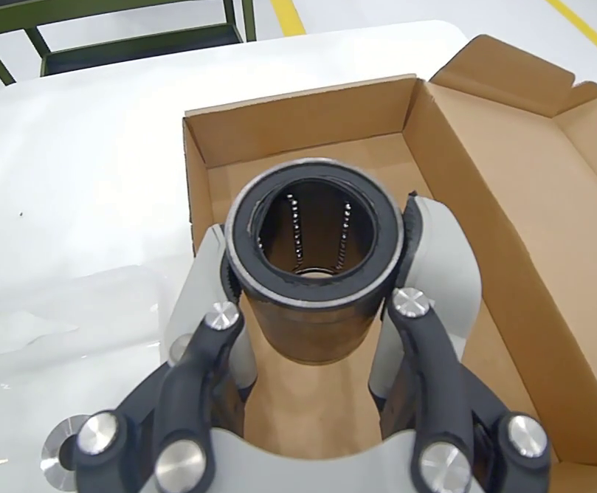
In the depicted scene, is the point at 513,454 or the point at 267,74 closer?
the point at 513,454

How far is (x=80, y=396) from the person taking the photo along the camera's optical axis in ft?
0.86

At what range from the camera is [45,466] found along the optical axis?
198mm

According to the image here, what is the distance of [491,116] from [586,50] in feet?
5.35

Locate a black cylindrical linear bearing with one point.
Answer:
(314, 248)

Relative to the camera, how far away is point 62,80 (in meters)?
0.41

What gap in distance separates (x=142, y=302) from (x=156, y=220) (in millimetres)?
103

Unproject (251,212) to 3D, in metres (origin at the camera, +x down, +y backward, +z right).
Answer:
(-0.010, -0.110, -0.015)

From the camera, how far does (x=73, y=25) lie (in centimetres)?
146.1

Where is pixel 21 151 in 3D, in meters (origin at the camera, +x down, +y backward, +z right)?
(-0.097, -0.369, -0.285)

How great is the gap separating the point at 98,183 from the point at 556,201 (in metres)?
0.41

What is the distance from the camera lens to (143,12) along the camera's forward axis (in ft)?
4.92

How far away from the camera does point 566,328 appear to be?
19.4 cm

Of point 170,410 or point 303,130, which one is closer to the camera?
point 170,410

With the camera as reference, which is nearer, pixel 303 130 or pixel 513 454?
pixel 513 454

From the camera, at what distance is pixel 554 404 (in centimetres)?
21.3

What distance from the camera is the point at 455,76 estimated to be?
293 mm

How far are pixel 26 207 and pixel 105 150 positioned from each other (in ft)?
0.29
